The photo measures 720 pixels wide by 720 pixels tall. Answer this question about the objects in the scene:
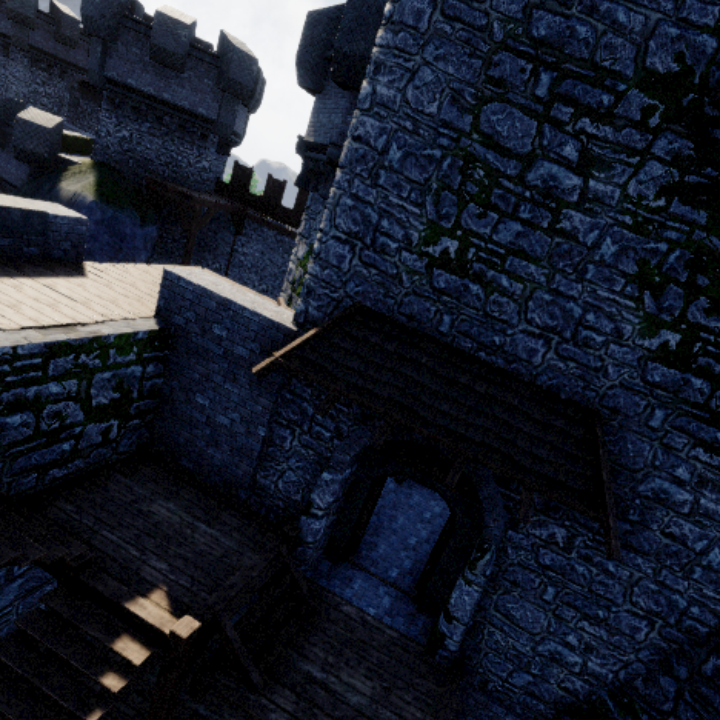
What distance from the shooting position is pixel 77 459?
912cm

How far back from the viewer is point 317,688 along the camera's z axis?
7.56 m

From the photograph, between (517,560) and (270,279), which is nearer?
(517,560)

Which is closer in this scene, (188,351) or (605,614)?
(605,614)

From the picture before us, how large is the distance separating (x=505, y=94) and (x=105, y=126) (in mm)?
22745

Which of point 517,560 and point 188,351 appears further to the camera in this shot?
point 188,351

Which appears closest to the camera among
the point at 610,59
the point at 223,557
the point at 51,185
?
the point at 610,59

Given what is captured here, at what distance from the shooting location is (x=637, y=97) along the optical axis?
6.66m

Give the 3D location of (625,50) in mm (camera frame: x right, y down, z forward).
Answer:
(3512, -4042, 6652)

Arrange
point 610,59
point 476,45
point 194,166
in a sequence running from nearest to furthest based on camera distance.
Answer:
1. point 610,59
2. point 476,45
3. point 194,166

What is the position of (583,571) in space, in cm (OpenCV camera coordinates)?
(376, 356, 774)

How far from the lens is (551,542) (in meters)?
7.88

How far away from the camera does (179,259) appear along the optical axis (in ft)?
86.7

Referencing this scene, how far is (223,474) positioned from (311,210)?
28.7 ft

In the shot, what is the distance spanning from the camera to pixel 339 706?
736cm

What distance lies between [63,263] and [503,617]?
11569mm

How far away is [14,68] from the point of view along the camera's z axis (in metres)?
36.0

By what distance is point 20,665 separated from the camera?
6415mm

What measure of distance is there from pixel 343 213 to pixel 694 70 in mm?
5155

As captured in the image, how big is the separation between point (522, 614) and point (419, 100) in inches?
341

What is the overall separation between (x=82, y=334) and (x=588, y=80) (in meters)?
8.46

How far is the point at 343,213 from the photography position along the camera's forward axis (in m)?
8.47

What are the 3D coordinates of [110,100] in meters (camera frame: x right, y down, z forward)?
(-11.02, -11.37, 23.88)
